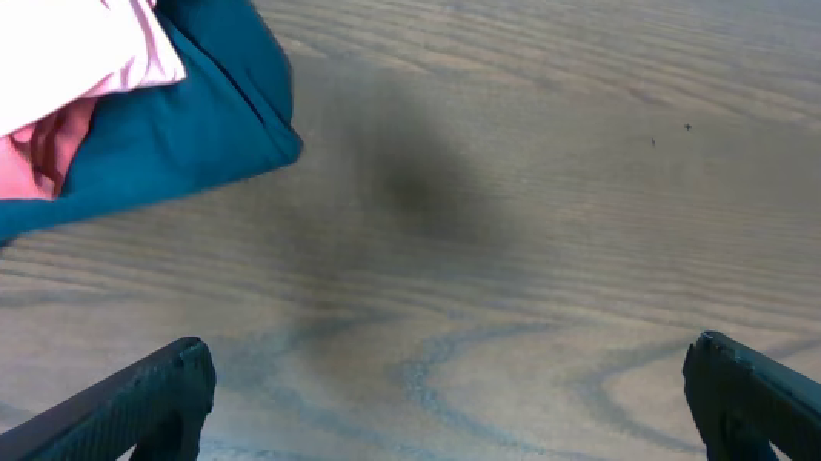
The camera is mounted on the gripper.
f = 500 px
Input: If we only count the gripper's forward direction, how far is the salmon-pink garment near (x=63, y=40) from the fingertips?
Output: 6 in.
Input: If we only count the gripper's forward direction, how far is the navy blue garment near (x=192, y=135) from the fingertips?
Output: 7 in.
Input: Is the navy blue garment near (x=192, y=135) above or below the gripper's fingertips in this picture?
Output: Above.
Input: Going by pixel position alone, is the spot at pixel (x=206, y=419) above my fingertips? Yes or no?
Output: No.
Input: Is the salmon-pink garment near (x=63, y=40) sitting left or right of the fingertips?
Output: Left.
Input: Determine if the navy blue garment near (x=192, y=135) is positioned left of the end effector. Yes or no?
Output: Yes.
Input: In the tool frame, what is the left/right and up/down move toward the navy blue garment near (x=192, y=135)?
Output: 6 in to the left, then 1 in down.
